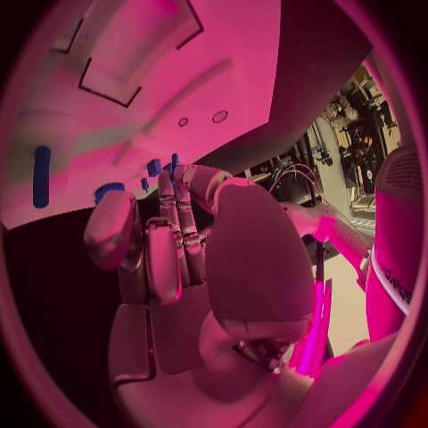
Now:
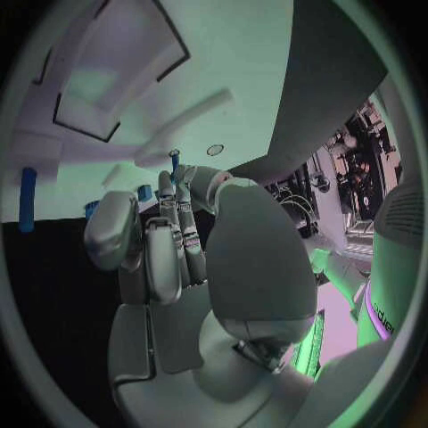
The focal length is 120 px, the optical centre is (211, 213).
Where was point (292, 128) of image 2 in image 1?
[290, 94]
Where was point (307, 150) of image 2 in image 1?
[305, 116]
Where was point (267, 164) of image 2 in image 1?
[269, 134]
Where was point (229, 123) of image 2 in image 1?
[233, 89]
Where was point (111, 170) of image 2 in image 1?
[124, 144]
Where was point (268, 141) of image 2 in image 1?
[268, 108]
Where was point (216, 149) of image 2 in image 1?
[221, 116]
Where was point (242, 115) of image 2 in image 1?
[244, 81]
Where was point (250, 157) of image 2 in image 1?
[252, 125]
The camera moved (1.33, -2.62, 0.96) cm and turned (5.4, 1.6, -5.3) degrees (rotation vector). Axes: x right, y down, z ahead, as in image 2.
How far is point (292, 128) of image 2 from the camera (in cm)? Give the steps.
In image 1: (290, 94)
Lens distortion: too large to triangulate
Depth: about 14.6 cm
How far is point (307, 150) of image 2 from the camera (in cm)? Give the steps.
In image 1: (305, 116)
Lens distortion: too large to triangulate
Depth: about 24.1 cm
